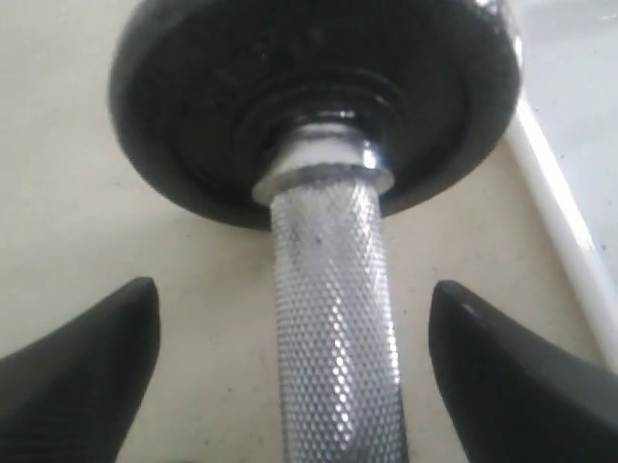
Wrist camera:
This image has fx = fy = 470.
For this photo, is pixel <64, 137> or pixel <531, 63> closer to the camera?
pixel <64, 137>

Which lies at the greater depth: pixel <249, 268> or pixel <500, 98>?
pixel <249, 268>

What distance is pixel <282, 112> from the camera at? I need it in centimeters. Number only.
9.1

